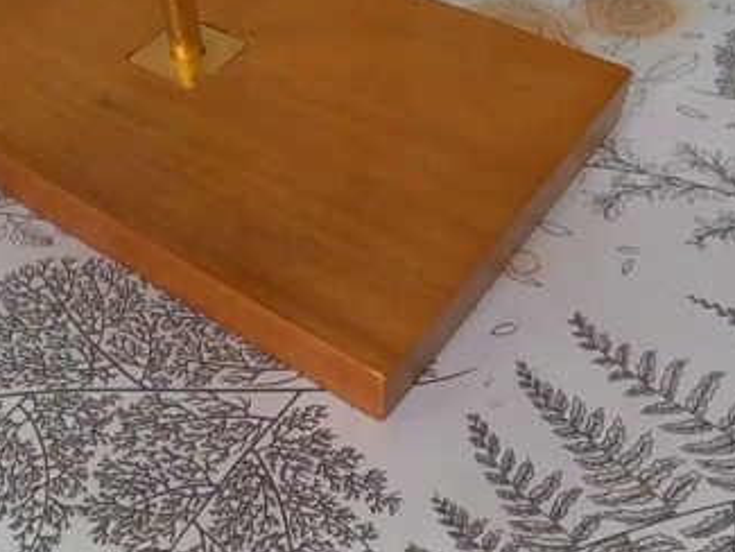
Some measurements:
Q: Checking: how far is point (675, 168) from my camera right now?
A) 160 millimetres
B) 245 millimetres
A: B) 245 millimetres
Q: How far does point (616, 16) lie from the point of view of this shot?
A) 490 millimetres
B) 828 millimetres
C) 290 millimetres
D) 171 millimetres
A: C) 290 millimetres
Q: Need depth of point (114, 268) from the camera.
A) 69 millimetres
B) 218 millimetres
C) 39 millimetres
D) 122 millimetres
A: B) 218 millimetres
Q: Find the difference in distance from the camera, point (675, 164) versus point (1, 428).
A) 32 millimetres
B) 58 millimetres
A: B) 58 millimetres
